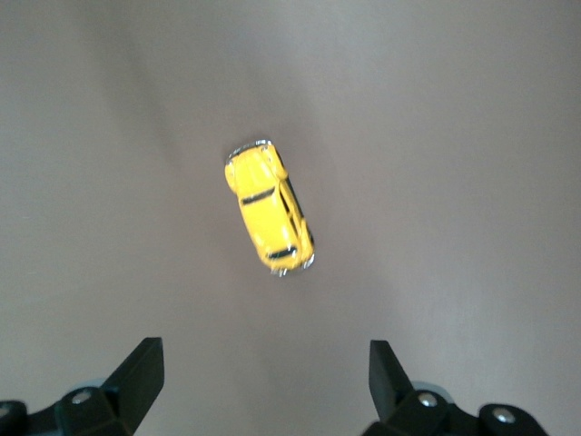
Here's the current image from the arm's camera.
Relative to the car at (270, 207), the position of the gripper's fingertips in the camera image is lower.
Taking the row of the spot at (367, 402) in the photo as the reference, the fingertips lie above it.
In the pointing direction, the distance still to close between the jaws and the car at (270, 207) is 114 millimeters.
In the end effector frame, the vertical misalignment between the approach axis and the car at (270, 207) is 56 millimeters up.
